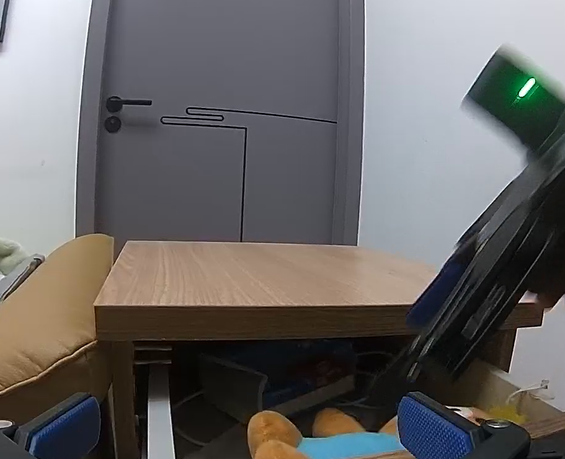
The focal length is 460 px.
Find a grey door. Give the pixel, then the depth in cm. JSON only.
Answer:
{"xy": [229, 53], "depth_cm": 148.3}

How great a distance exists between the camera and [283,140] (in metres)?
1.578

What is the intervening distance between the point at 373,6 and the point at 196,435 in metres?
1.556

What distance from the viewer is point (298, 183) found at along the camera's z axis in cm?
161.0

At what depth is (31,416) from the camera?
26.4cm

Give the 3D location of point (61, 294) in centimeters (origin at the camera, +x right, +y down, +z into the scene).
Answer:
(-22.4, 6.2, 43.0)

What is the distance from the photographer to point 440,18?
117.3 centimetres

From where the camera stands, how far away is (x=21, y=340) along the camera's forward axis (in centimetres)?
28.3

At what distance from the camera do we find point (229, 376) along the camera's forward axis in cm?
43.0

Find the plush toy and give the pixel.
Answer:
(309, 441)

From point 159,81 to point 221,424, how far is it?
124.4cm

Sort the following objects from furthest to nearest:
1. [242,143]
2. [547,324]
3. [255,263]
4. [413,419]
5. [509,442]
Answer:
[242,143], [547,324], [255,263], [413,419], [509,442]

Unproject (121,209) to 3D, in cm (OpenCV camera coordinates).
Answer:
(-50.2, -7.0, 139.8)

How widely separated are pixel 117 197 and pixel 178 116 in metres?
0.326

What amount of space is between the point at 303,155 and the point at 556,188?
1458 mm

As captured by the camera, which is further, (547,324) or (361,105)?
(361,105)

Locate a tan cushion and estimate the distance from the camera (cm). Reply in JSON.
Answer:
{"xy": [24, 338], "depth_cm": 28.3}

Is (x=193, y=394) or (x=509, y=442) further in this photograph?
(x=193, y=394)

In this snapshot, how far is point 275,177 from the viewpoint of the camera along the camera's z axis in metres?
1.580

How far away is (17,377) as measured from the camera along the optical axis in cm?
26.1
